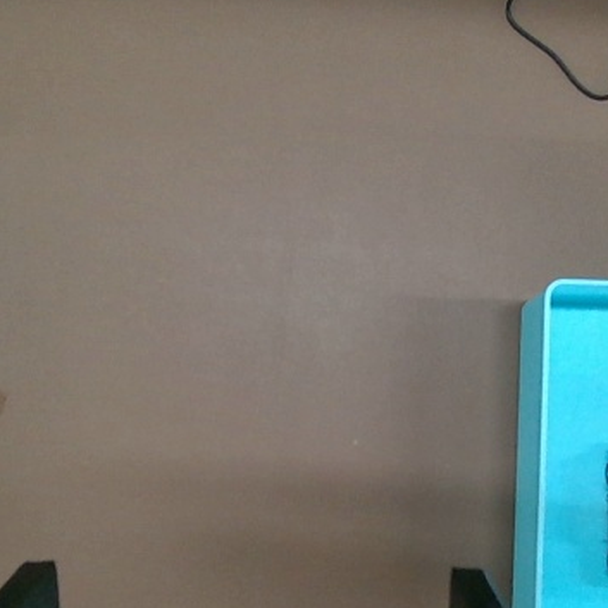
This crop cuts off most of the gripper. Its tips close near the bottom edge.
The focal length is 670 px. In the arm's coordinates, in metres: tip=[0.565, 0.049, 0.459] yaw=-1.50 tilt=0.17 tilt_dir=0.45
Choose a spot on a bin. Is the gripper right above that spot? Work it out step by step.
Bin: pixel (534, 443)
Going straight down, the gripper lands at: (319, 423)
Gap right in the image ≈ 0.179 m
Gap up in the image ≈ -0.012 m
Image right, in the arm's axes = (cos(yaw), sin(yaw)) = (cos(-1.50), sin(-1.50)) = (0.071, -0.997)
Image up, in the arm's axes = (-sin(yaw), cos(yaw)) = (0.997, 0.071)
Move = gap right * image right + gap up * image up = 0.179 * (0.071, -0.997) + (-0.012) * (0.997, 0.071) = (0.001, -0.179) m
Target = tip + move = (0.565, 0.049) + (0.001, -0.179) = (0.566, -0.130) m
Length of the move = sqrt(0.001^2 + (-0.179)^2) = 0.179 m
Lined up (within 0.02 m)? 0.179 >= 0.02, so no
